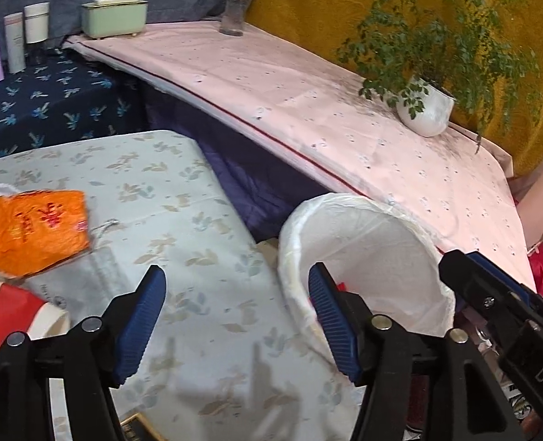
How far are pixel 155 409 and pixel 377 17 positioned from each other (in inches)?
28.43

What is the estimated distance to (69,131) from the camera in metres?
0.52

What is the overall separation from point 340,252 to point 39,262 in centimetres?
42.2

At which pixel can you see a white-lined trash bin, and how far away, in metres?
[367,244], 0.436 metres

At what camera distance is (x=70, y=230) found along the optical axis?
0.21 meters

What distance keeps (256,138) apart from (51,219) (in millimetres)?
324

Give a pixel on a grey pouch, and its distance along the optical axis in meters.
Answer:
(97, 272), 0.224 meters

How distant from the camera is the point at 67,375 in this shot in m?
0.05

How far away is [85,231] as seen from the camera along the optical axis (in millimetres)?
226

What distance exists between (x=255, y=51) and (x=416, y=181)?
0.63 m

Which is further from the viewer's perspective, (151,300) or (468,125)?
(468,125)

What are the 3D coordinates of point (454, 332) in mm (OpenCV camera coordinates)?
(61, 38, 74)

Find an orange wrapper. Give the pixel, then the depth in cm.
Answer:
(29, 231), 19.5 cm

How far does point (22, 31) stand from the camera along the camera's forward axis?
0.42 meters

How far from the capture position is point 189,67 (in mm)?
515

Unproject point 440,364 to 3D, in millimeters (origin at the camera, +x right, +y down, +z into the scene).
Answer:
(53, 45, 68)

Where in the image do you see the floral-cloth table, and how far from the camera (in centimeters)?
(189, 309), 23.9 centimeters

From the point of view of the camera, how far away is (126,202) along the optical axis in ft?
0.96

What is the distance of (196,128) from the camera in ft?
2.24

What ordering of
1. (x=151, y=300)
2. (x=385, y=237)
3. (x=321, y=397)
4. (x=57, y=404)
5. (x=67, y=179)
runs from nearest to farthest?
(x=151, y=300) < (x=57, y=404) < (x=321, y=397) < (x=67, y=179) < (x=385, y=237)

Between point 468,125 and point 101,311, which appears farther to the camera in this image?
point 468,125

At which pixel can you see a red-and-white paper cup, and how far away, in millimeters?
(10, 318), 140 millimeters
